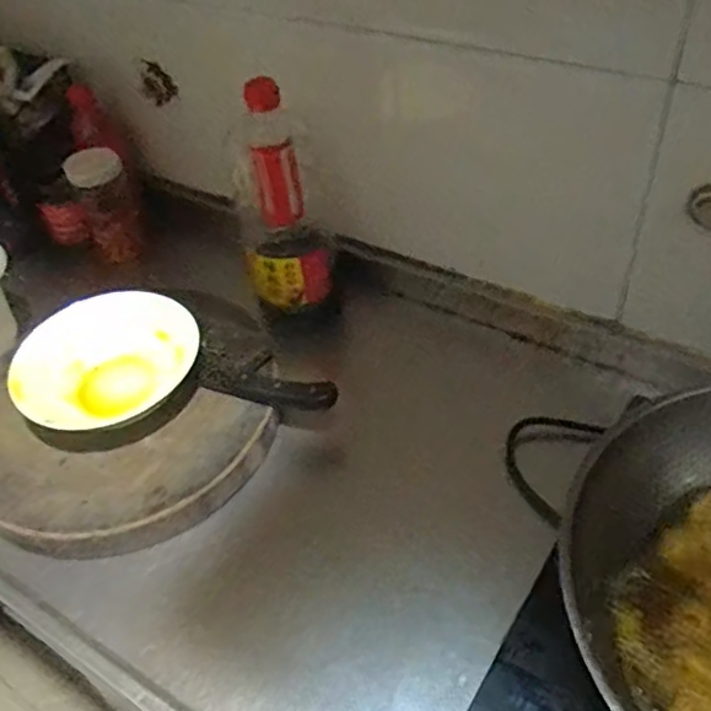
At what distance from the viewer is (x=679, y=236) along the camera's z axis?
65.0 centimetres

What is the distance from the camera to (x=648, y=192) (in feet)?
2.100

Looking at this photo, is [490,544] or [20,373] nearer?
[490,544]

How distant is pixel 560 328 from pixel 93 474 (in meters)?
0.504

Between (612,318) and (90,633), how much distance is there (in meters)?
0.583

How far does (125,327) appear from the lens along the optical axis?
78.1 centimetres

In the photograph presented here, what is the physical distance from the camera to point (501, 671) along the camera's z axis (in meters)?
0.491

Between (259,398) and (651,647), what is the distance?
1.351 feet

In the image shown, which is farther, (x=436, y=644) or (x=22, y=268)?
(x=22, y=268)

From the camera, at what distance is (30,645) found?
135.1 centimetres

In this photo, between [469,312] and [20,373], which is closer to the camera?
[20,373]

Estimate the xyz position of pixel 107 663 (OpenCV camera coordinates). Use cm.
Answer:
(-20.6, 25.6, 60.5)

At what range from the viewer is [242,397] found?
0.723 metres

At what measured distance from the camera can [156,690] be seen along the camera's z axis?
592 millimetres

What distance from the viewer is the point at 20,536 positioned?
656 mm

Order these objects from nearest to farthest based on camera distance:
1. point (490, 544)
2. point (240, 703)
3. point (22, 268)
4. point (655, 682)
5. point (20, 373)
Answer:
point (655, 682), point (240, 703), point (490, 544), point (20, 373), point (22, 268)

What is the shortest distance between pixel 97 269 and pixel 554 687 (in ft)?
2.504

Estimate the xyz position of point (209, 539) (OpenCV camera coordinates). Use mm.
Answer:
(-137, 173, 680)

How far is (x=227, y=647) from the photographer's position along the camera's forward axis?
613 millimetres

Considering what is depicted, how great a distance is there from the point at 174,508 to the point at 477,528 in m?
0.281

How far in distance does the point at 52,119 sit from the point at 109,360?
410mm

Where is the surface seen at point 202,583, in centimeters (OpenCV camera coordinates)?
(-13.8, 20.6, 65.2)

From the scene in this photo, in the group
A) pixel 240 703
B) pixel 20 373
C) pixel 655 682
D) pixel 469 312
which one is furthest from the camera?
pixel 469 312
